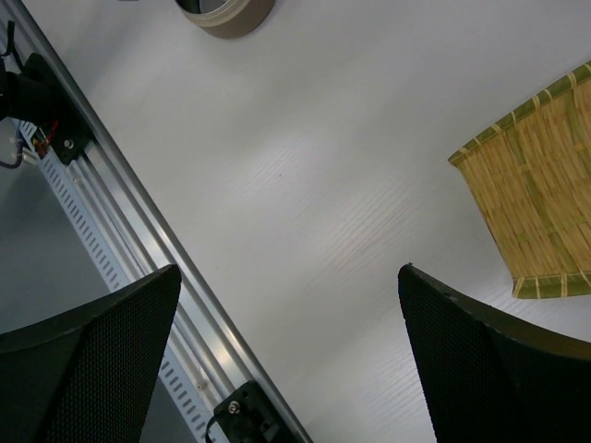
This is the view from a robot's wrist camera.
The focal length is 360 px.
Question: Quick one: depth of the surface at [506, 307]?
Answer: approximately 30.5 centimeters

Question: What is the depth value of the surface at [516, 99]?
Answer: approximately 30.5 centimeters

Question: Of the surface at [369, 384] and the surface at [113, 41], which lies nearer to the camera?
Answer: the surface at [369, 384]

Question: Could you figure out which of the surface at [41, 257] and the surface at [266, 229] is farther away?
Answer: the surface at [41, 257]

Question: Length of the straight line joining the surface at [506, 307] and the surface at [41, 257]?
Answer: approximately 63.5 centimeters

Question: The surface at [266, 229] to the surface at [516, 99], how far?
Answer: approximately 26.6 centimeters

Question: Any idea how far the surface at [369, 384] is from the surface at [113, 41]?
Answer: approximately 55.9 centimeters

